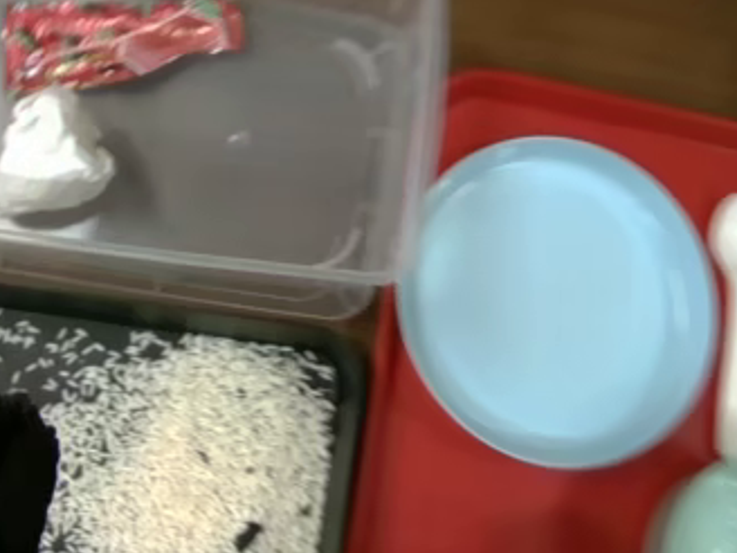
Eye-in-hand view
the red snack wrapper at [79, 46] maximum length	5.2 in
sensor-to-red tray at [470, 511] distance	15.1 in
